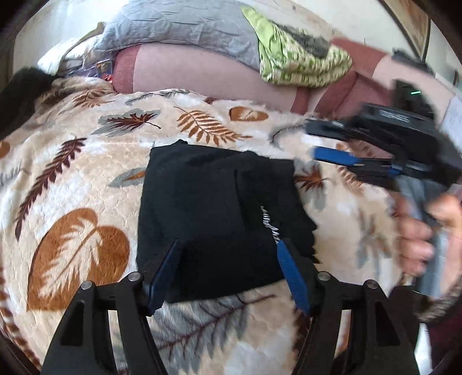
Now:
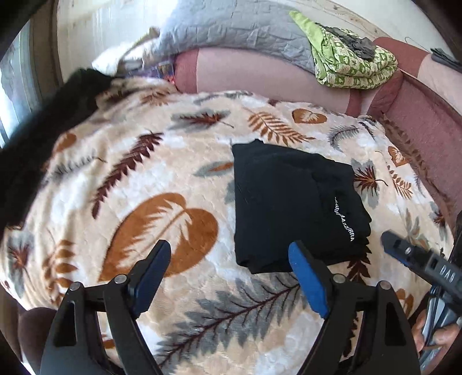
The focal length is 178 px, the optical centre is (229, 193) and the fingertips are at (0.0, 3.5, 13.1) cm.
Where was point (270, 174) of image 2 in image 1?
[183, 180]
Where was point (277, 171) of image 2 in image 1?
[193, 177]
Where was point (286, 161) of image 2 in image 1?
[206, 162]
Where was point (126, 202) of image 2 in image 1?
[44, 221]
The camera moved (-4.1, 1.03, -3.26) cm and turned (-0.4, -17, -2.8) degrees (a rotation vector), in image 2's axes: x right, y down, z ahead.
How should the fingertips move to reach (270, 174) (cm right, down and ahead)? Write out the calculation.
Match in image 1: (183, 180)
Lens distortion: small
Without the rotation = (183, 180) rotated by (0.4, 17, 2.8) degrees = (237, 178)
Disparity in x = 237 - 270 = -33 px
Pixels from centre = 237 - 229 = 8 px
Depth = (focal length × move right - pixels from centre × move ahead) / disparity = (178 × (-4.1) - 8 × (-3.26)) / (-33) = (-729.8 - (-26.08)) / (-33) = -703.72 / (-33) = 21.3 cm
Right of the camera = (x - centre x) × depth / focal length = (270 - 229) × 21.3 / 178 = 4.9 cm
Down from the camera = (y - centre y) × depth / focal length = (174 - 193) × 21.3 / 178 = -2.3 cm
Offset = (right, down, depth) - fingertips = (4.9, -2.3, 21.3) - (0.0, 3.5, 13.1) = (4.9, -5.8, 8.2) cm
Between the fingers? no
